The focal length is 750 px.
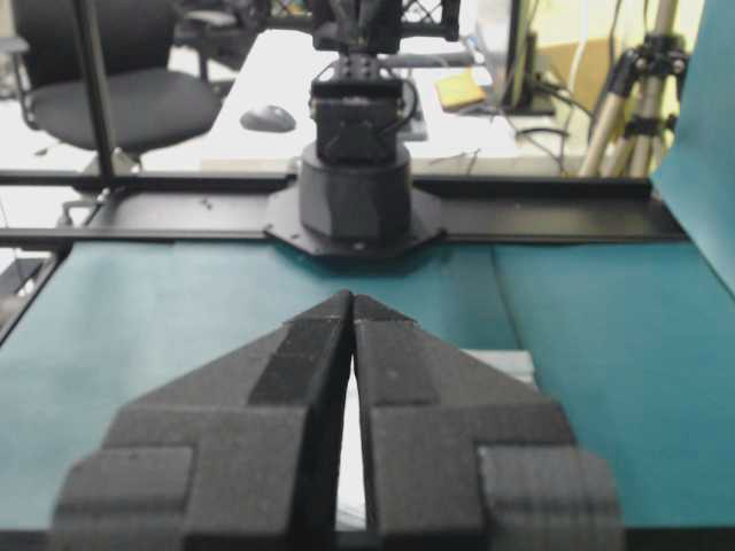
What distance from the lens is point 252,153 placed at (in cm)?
119.7

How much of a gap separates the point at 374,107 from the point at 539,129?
717mm

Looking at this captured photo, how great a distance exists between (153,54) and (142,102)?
0.263m

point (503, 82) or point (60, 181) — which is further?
point (503, 82)

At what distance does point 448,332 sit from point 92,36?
1.843ft

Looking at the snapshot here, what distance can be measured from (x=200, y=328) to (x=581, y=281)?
14.83 inches

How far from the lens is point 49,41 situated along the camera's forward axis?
217.7 centimetres

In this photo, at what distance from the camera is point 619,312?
703 mm

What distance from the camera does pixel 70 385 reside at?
23.43 inches

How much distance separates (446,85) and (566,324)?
903mm

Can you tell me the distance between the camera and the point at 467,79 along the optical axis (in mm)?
1505

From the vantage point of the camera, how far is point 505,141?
1.281m

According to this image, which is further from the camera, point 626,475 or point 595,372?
point 595,372

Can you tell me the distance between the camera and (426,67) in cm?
165.2

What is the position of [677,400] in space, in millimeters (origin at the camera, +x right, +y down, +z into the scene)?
(250, 91, 595)

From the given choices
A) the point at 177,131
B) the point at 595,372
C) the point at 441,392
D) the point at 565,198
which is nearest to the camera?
the point at 441,392

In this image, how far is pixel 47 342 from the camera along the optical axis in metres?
0.644

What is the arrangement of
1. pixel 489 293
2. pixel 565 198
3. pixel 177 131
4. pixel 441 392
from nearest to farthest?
pixel 441 392 < pixel 489 293 < pixel 565 198 < pixel 177 131

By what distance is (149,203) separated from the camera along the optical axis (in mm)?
890

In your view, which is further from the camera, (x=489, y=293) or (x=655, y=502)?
(x=489, y=293)

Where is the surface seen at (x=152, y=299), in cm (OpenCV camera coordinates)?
(-20.0, 1.2, 70.7)

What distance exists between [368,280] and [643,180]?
41.0 centimetres

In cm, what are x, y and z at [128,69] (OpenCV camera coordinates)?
(-72.3, -66.9, 229.6)
